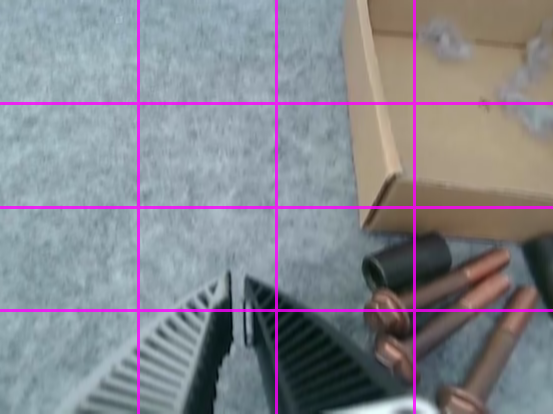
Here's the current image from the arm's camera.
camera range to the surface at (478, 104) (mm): 249
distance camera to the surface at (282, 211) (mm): 195
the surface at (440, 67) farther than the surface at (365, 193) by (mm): 76
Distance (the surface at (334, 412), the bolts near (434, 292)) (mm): 98
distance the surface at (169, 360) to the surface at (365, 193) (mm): 120
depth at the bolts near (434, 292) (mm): 166
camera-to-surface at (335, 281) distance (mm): 180
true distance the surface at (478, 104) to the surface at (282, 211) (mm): 134
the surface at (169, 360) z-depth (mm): 92
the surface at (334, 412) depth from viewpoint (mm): 80
